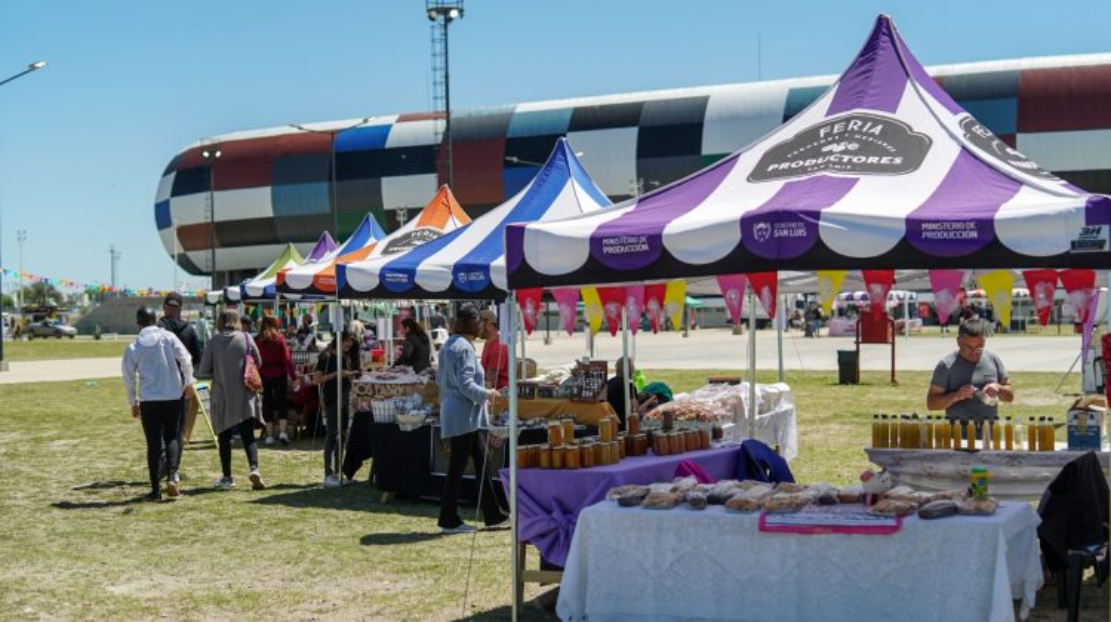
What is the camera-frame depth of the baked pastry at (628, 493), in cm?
657.2
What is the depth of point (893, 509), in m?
5.852
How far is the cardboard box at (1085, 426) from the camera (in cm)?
783.8
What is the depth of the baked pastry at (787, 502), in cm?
608.2
